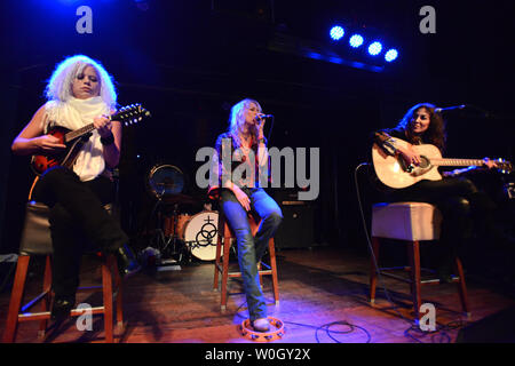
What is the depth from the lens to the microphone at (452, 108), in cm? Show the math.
Edge pixels: (435, 110), (466, 106)
Physical span across the view ≈ 24.5 cm
Span in pixels = √((466 - 435)² + (110 - 106)²) = 31 px
Focal length ≈ 260 px
Depth = focal length · physical span / span in pixels = 260 · 24.5 / 31 = 205.5 cm
